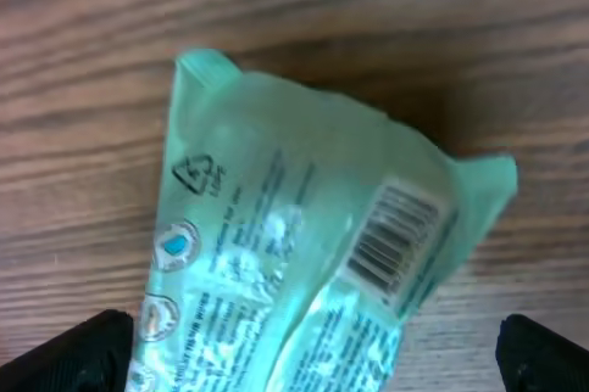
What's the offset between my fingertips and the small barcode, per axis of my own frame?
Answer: Right by 1.7 centimeters, up by 3.3 centimeters and back by 0.3 centimeters
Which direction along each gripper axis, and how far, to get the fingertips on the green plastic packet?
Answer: Right by 0.2 centimeters, up by 3.3 centimeters and back by 0.3 centimeters
